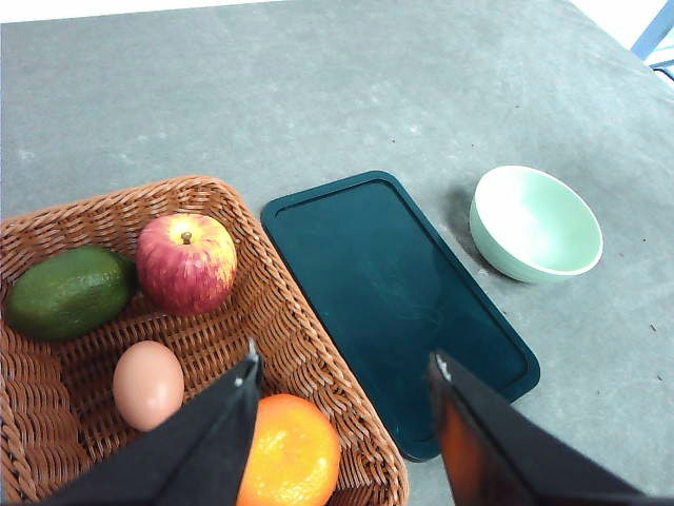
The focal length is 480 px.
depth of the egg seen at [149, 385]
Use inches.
The camera is 12.0 in from the egg seen at [149, 385].

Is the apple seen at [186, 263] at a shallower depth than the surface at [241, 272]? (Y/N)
Y

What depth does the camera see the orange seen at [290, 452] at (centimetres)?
The camera is 28.6 cm from the orange seen at [290, 452].

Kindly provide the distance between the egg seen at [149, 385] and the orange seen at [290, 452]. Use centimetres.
About 10.0 cm.

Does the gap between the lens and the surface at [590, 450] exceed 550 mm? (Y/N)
N

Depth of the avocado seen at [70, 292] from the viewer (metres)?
I'd estimate 0.317 m.

